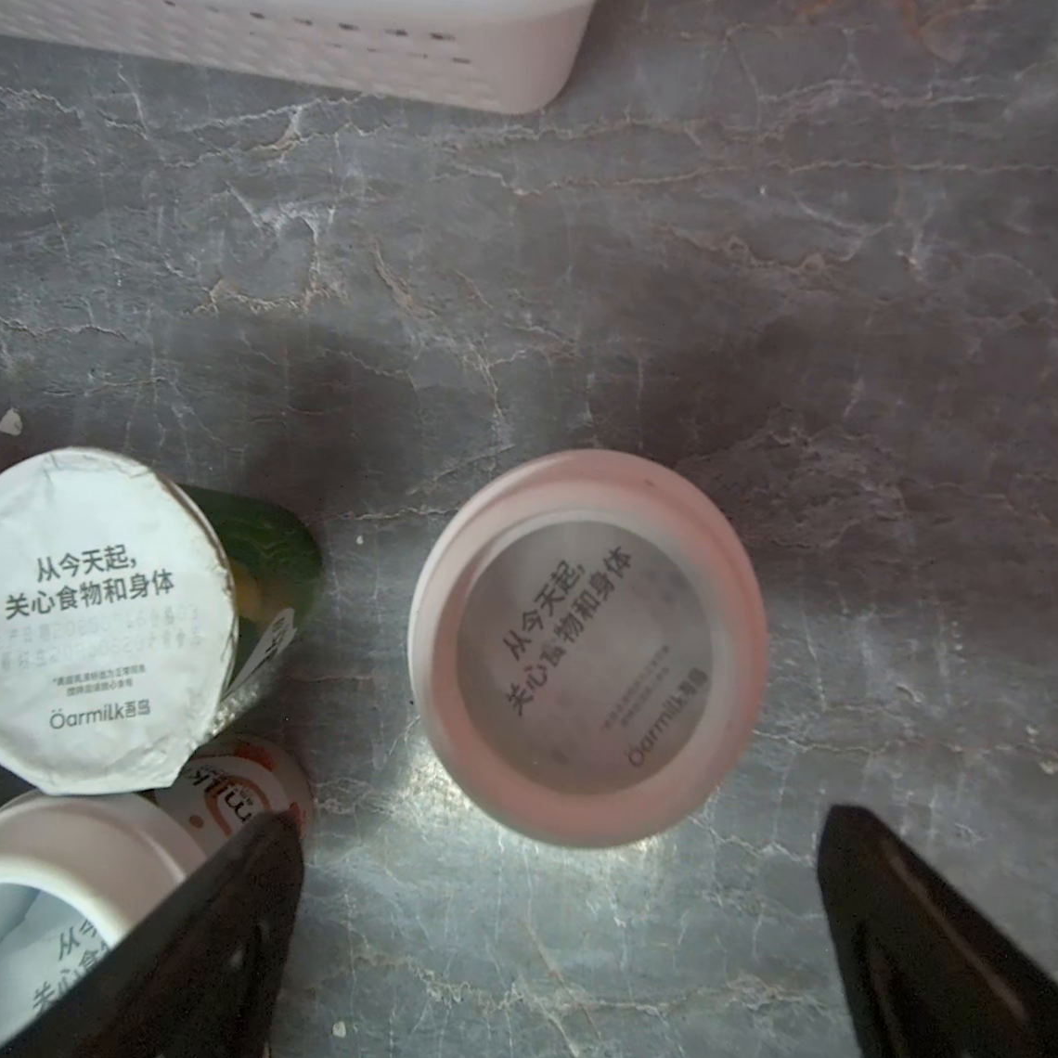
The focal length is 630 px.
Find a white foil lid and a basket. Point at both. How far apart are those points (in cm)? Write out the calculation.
White foil lid: at (82, 623), depth: about 14.1 cm
Basket: at (453, 7), depth: about 9.0 cm
Gap in the image plane: about 13.0 cm
Depth gap = 14.1 - 9.0 = 5.1 cm
Straight-line distance = sqrt(gap in the image plane^2 + depth gap^2) = sqrt(13.0^2 + 5.1^2) = 14.0 cm
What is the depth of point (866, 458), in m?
0.185
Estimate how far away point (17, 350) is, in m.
0.211
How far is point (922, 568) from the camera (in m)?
0.184
